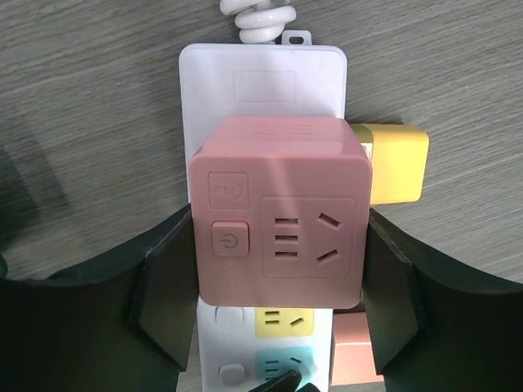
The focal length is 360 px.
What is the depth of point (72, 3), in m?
0.177
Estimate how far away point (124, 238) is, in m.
0.214
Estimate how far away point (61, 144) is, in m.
0.195
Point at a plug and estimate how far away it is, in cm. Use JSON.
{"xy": [280, 184], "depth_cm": 11.3}
